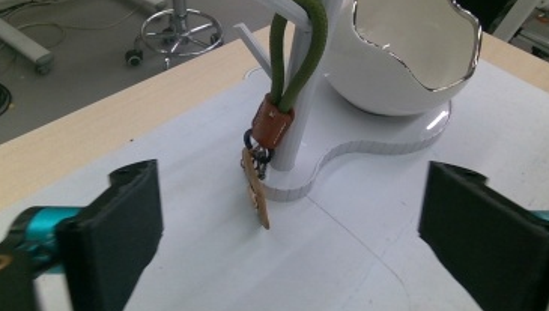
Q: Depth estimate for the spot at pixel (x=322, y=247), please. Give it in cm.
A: 23
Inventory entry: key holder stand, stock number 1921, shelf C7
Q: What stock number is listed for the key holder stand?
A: Stock number 1921
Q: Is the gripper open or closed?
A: The gripper is open.
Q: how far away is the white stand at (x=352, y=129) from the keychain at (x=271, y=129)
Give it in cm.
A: 11
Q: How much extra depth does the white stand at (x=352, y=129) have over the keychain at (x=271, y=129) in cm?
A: 9
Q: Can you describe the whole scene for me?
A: A white stand with a wavy-edged base sits on a white surface, holding a looped green cord with a brown band and a flat brown tag. A glossy white bowl-like piece with a jagged, silvery rim is attached to or resting on the stand. Dark gripper jaws show at both sides, and the wheeled bases of furniture are visible on the grey floor behind.
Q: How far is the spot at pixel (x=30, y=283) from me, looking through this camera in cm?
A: 5
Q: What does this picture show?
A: A keychain with a green cord hangs from a white stand on a table, with a gripper's dark jaws in the foreground.
